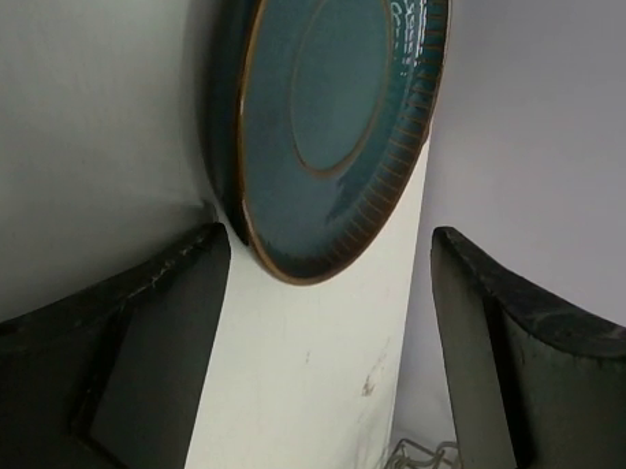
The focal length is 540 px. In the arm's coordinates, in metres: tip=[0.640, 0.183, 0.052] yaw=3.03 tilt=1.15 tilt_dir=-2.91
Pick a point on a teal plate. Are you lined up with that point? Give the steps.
Teal plate: pixel (325, 79)
Where the gripper would land if lowered vertically: (264, 218)
Offset right in the image ~ 0.041 m
Offset up in the image ~ 0.028 m
Image right, in the arm's axes = (cos(yaw), sin(yaw)) = (cos(3.03), sin(3.03)) = (-0.994, 0.111)
Image up, in the arm's axes = (-sin(yaw), cos(yaw)) = (-0.111, -0.994)
Move = offset right * image right + offset up * image up = 0.041 * (-0.994, 0.111) + 0.028 * (-0.111, -0.994) = (-0.044, -0.023) m
Goal = tip + move = (0.640, 0.183) + (-0.044, -0.023) = (0.596, 0.160) m
Length of the move = sqrt((-0.044)**2 + (-0.023)**2) = 0.050 m
Lined up (within 0.02 m)? 0.050 >= 0.02, so no
